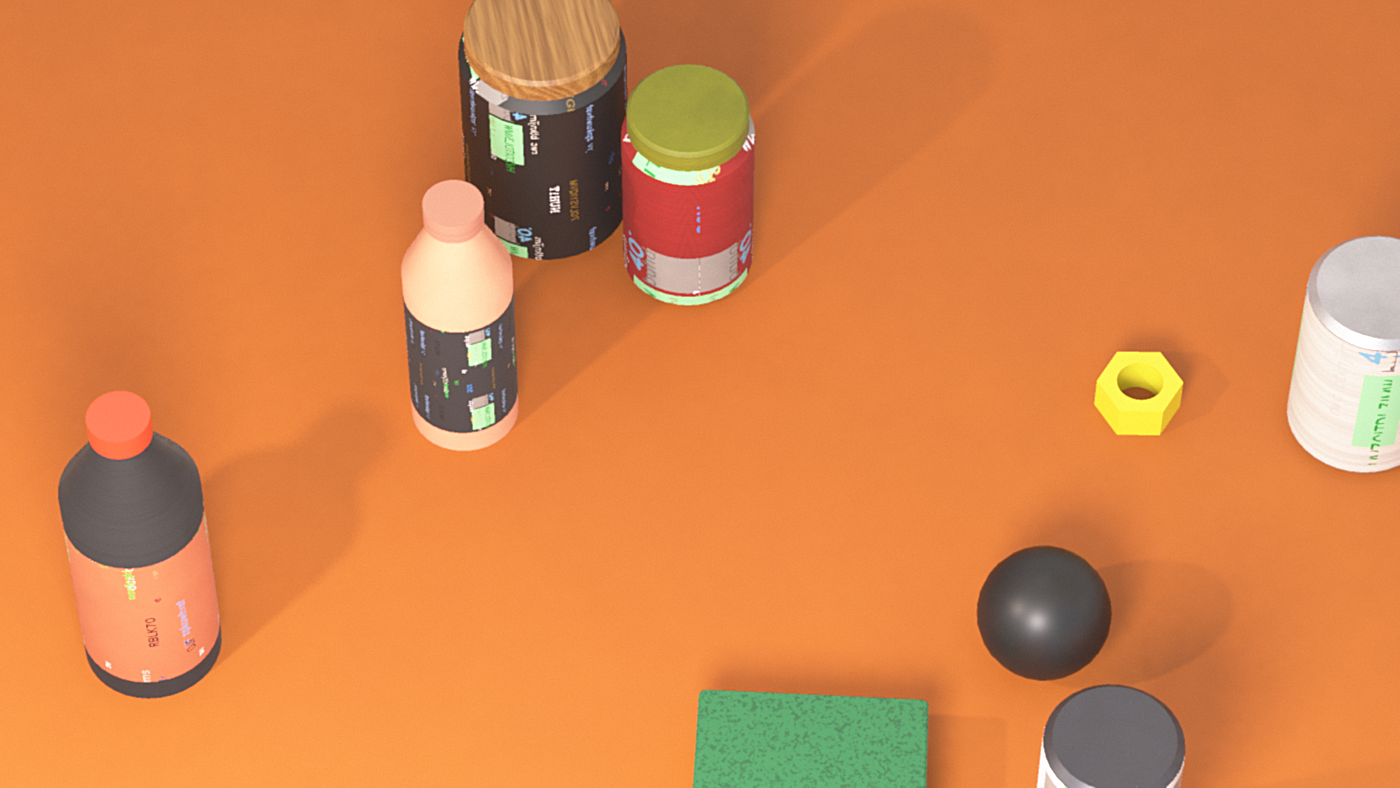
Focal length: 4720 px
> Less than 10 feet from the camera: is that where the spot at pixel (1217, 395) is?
Yes.
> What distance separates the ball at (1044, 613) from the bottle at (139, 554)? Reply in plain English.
From the ball at (1044, 613) to the bottle at (139, 554) it is 1.4 feet.
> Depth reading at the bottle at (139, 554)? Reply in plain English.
The estimated depth of the bottle at (139, 554) from the camera is 7.4 feet.
